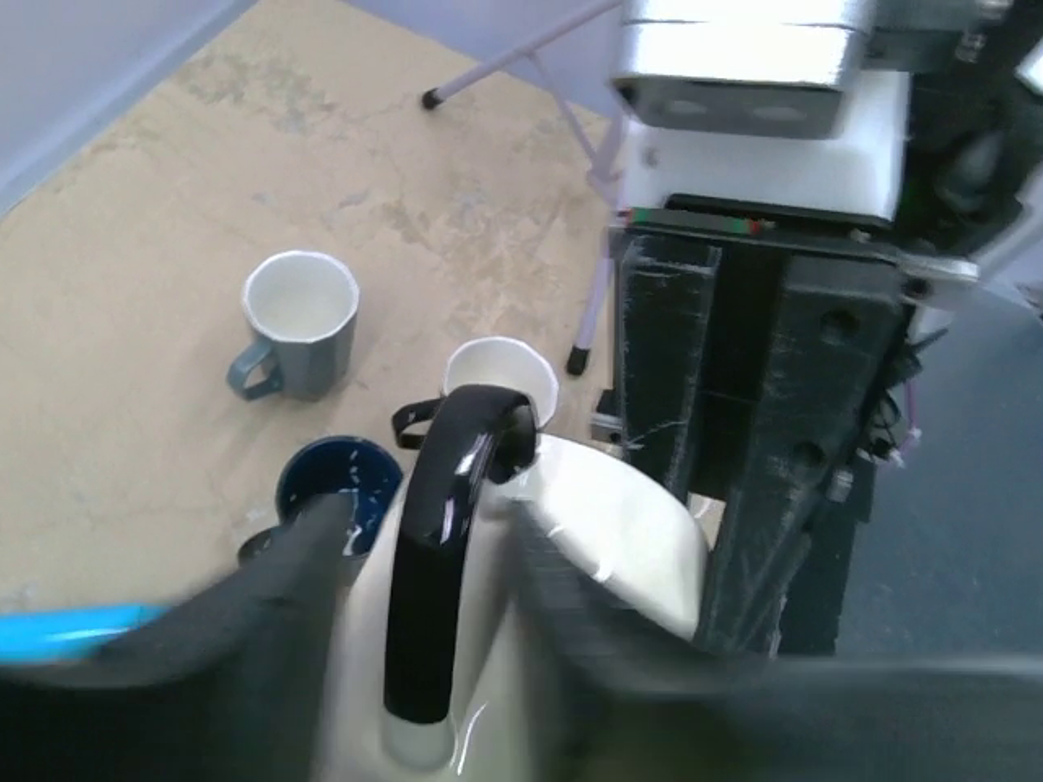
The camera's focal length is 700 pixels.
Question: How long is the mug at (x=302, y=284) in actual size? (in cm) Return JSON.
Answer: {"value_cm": 11.4}

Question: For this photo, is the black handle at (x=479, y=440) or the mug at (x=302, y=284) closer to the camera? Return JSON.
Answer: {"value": "black handle"}

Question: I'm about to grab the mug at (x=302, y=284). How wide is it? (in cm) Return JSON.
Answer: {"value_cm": 7.4}

